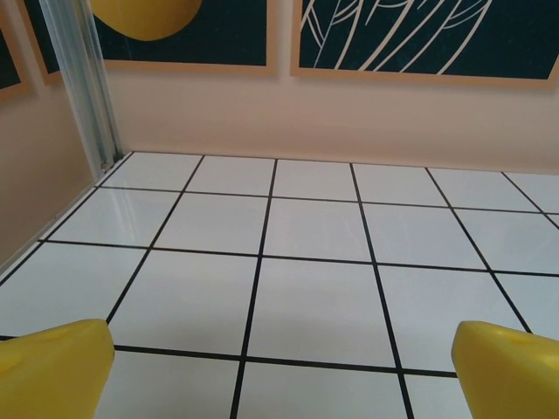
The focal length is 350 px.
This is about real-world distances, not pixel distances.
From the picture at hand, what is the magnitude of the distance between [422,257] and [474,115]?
256mm

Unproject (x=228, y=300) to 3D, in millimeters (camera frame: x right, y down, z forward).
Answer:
(-37, 67, 261)

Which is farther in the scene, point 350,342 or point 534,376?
point 350,342

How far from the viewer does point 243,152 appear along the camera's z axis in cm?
50.5

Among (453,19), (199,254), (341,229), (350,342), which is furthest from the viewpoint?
(453,19)

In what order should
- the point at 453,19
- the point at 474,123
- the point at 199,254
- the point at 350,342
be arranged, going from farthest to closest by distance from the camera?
1. the point at 474,123
2. the point at 453,19
3. the point at 199,254
4. the point at 350,342

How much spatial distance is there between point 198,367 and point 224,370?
0.017m

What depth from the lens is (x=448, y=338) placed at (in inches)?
9.34

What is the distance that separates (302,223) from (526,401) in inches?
11.10

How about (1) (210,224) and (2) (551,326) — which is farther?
(1) (210,224)

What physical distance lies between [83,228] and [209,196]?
0.420 feet

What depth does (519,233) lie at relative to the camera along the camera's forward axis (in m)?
0.341

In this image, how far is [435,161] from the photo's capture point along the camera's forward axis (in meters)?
0.487

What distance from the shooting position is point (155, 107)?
0.484m

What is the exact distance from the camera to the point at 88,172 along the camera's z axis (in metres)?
0.482

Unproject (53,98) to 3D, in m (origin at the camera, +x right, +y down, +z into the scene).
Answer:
(-0.273, -0.138, 0.416)

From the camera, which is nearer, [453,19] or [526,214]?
[526,214]

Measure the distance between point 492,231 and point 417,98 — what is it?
0.200m

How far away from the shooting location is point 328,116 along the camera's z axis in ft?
1.542

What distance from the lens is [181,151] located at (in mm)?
515

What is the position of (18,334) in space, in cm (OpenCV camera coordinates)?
(-17.5, 8.3, 23.1)

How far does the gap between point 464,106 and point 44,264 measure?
0.502m

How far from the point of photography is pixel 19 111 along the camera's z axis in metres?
0.367
